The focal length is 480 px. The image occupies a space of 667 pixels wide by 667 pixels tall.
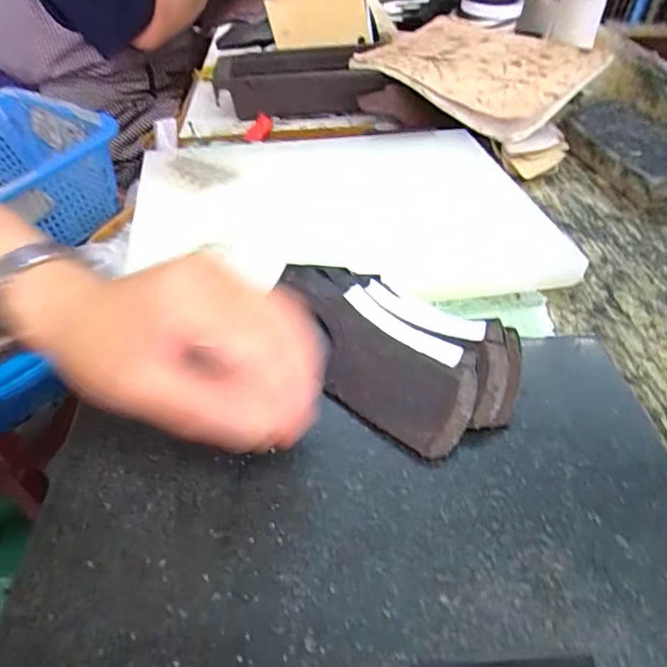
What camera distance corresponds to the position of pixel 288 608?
193mm

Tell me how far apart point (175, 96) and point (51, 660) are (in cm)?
98.9

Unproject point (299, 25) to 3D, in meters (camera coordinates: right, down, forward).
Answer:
(-0.051, -0.453, 0.708)

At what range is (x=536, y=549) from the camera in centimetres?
21.2

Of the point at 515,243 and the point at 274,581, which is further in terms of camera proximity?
the point at 515,243

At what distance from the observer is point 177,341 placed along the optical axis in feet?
0.599

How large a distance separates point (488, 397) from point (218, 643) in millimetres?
166

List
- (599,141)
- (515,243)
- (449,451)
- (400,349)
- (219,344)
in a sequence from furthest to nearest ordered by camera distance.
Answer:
(599,141) → (515,243) → (400,349) → (449,451) → (219,344)

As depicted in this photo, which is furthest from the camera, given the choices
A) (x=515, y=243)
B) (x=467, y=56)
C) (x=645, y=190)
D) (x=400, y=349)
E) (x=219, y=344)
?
(x=467, y=56)

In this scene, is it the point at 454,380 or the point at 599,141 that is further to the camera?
the point at 599,141

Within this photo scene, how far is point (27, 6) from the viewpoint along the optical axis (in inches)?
32.98

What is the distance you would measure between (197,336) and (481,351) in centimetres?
16.1

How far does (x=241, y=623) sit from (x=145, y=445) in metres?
0.098

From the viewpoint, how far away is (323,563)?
20.6 cm

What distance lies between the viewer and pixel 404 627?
0.190 metres

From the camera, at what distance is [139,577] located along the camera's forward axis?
20.0cm

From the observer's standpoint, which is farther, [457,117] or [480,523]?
[457,117]

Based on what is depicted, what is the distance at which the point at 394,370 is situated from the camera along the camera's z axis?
0.267m

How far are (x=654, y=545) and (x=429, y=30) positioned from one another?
0.712 m

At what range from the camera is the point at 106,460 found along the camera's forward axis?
9.35 inches

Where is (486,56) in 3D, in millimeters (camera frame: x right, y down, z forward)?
(191, -345, 600)

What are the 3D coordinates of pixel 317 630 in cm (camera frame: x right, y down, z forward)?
(-0.6, 11.5, 18.8)

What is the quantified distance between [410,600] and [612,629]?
7.9 cm
